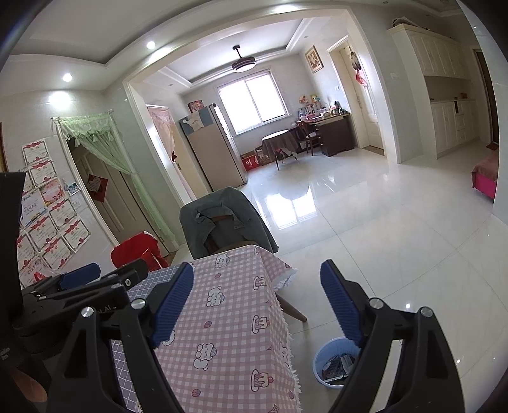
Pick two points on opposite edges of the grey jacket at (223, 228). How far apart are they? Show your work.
True size ≈ 55.5 cm
Opposite edges: (186, 241), (260, 216)
Size in pixels = sqrt((260 - 186)^2 + (241 - 216)^2) = 78 px
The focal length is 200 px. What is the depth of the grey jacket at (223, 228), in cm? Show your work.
Distance from the camera = focal length * true size / size in pixels = 200 * 55.5 / 78 = 142.3 cm
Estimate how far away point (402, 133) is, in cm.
208.4
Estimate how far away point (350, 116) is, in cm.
314.8
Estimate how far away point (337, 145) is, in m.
3.477
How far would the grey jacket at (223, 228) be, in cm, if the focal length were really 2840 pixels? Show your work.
Distance from the camera = focal length * true size / size in pixels = 2840 * 55.5 / 78 = 2020.8 cm
